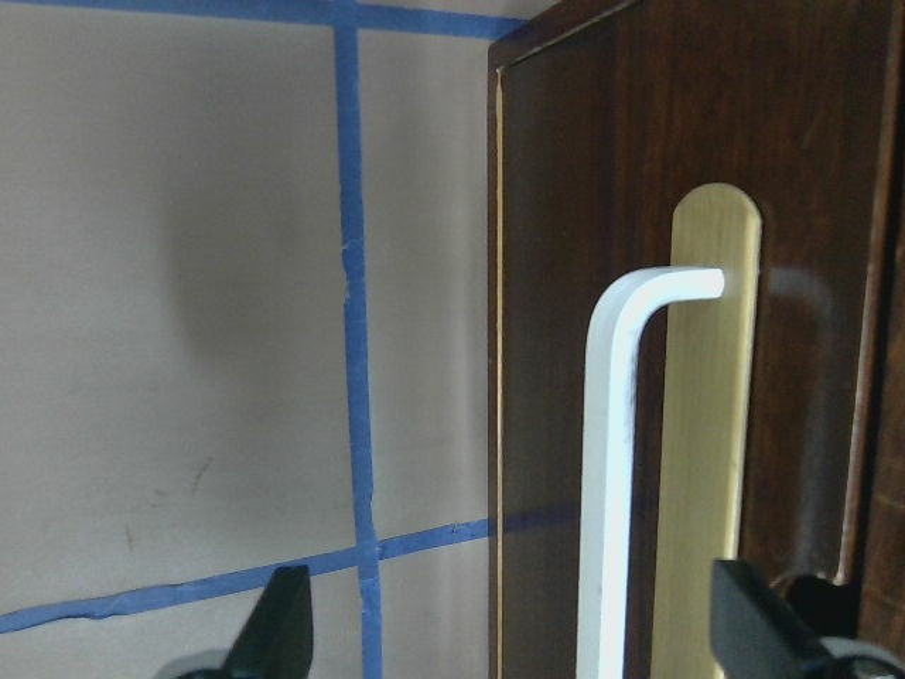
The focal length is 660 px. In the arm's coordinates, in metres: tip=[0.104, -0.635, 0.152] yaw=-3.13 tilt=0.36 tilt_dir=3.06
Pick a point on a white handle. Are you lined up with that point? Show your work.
White handle: pixel (639, 293)
Where the gripper would land: (366, 422)
Offset right in the picture ≈ 0.033 m
Offset up in the picture ≈ 0.068 m
Picture right, in the arm's axes = (cos(yaw), sin(yaw)) = (cos(-3.13), sin(-3.13)) = (-1.000, -0.012)
Picture up, in the arm's axes = (-sin(yaw), cos(yaw)) = (0.012, -1.000)
Move = offset right × picture right + offset up × picture up = 0.033 × (-1.000, -0.012) + 0.068 × (0.012, -1.000) = (-0.032, -0.068) m
New position = tip + move = (0.104, -0.635) + (-0.032, -0.068) = (0.072, -0.703) m
Length of the move = √((-0.032)² + (-0.068)²) = 0.075 m
Lined up (within 0.02 m)? 0.075 ≥ 0.02, so no
